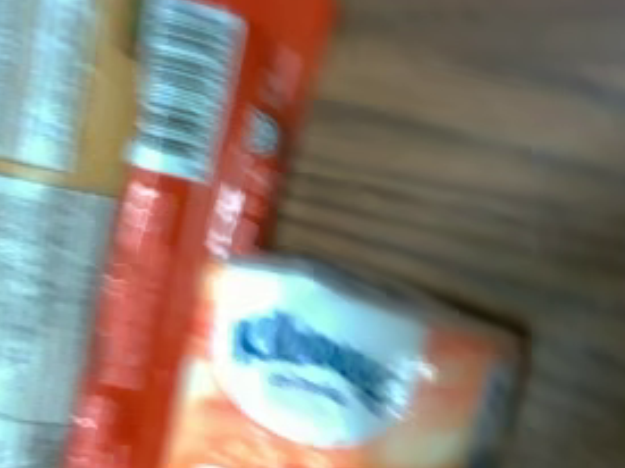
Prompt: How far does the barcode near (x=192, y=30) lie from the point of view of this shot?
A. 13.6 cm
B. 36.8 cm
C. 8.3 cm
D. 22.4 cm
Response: A

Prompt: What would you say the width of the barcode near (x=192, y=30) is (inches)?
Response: 0.6 in

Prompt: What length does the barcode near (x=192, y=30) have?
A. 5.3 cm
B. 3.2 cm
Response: B

